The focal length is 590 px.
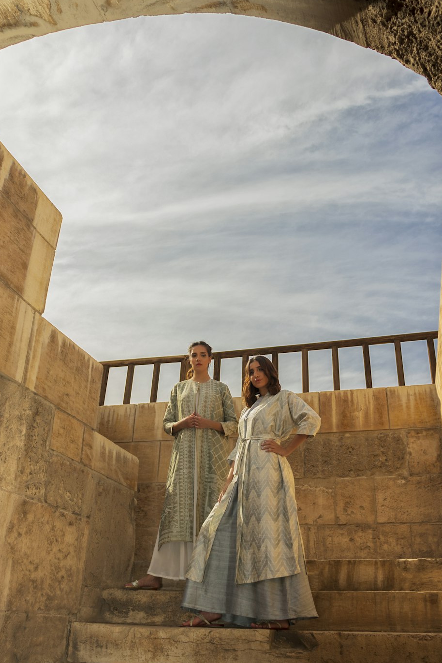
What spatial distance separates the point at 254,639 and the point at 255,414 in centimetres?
122

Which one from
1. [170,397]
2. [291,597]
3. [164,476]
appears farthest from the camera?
[164,476]

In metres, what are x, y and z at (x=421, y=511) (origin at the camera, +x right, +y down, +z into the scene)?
(1.57, 1.41, 4.58)

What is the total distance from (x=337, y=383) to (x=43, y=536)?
293 centimetres

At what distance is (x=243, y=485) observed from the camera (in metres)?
3.31

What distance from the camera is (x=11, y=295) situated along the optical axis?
118 inches

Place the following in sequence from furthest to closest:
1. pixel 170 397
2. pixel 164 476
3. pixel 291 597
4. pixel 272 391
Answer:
1. pixel 164 476
2. pixel 170 397
3. pixel 272 391
4. pixel 291 597

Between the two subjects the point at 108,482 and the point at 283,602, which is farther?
the point at 108,482

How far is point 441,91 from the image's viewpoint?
1.41 metres

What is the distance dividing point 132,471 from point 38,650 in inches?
68.5

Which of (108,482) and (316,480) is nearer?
(108,482)

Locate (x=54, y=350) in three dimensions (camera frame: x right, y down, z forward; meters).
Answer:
(-0.96, 0.11, 3.42)

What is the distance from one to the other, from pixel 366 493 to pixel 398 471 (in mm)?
313

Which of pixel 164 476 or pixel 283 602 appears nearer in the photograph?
pixel 283 602

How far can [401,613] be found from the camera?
298 centimetres

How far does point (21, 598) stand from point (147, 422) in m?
2.59

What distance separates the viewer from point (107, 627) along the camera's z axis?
122 inches

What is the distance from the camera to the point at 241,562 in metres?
3.10

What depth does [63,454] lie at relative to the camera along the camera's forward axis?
11.3 ft

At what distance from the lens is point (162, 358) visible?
18.9 feet

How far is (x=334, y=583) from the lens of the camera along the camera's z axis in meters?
3.47

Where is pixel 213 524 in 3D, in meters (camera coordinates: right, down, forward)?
(-0.04, 1.08, 3.29)

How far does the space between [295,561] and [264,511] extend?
11.7 inches
